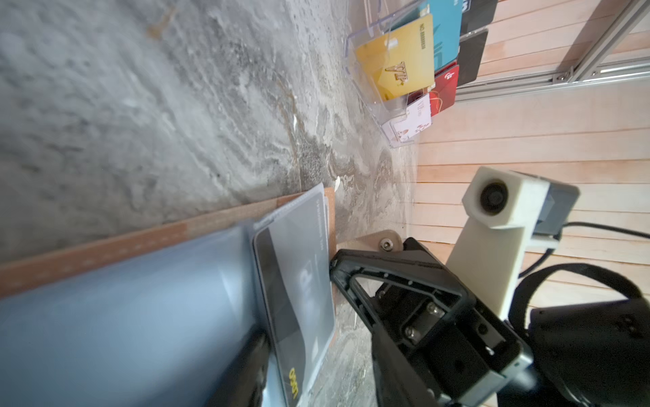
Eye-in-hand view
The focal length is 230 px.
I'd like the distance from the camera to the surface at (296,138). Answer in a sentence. The range from the camera to the surface at (296,138) is 11.8 cm.
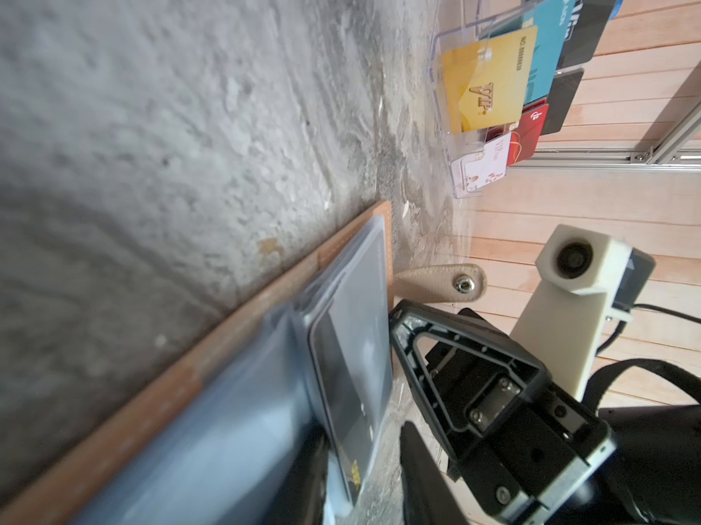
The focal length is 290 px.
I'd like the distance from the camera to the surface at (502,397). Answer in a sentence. The range from the camera to the surface at (502,397) is 14.4 cm.
